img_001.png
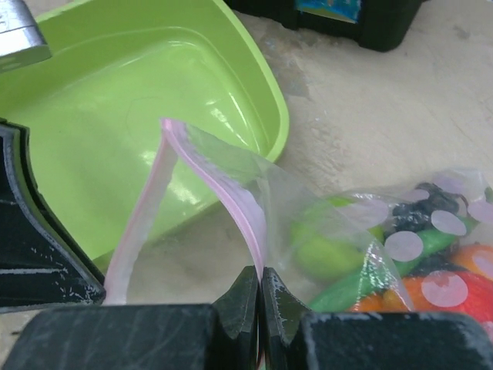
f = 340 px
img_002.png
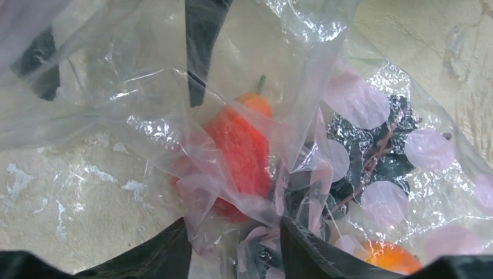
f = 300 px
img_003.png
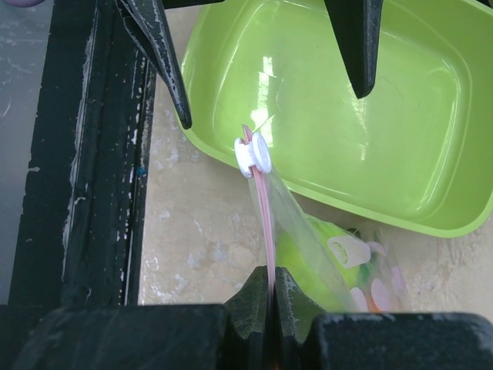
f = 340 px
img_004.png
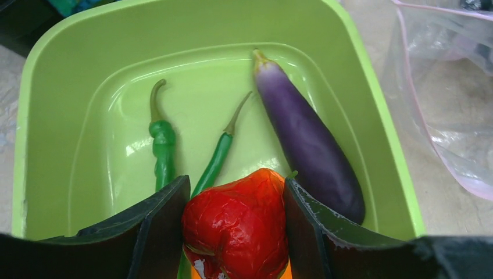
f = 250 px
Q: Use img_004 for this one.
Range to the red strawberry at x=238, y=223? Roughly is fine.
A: Approximately 108 millimetres
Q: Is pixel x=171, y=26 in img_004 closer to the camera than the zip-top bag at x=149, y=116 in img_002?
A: Nope
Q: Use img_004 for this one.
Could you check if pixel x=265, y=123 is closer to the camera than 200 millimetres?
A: Nope
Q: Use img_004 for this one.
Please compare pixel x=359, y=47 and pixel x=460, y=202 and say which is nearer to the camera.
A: Pixel x=359, y=47
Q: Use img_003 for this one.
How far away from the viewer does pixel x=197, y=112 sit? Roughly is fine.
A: Approximately 373 millimetres
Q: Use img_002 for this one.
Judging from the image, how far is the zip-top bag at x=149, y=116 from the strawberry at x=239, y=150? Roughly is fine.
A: Approximately 69 millimetres
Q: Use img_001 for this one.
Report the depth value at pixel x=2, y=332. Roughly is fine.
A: Approximately 342 millimetres
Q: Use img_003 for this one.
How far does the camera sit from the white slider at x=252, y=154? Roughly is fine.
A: Approximately 122 millimetres
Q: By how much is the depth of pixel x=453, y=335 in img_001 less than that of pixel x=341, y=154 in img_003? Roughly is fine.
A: 378 millimetres
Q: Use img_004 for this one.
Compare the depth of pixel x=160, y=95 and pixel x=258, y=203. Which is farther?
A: Pixel x=160, y=95
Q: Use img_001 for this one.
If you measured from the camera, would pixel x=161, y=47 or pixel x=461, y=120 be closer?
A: Pixel x=461, y=120
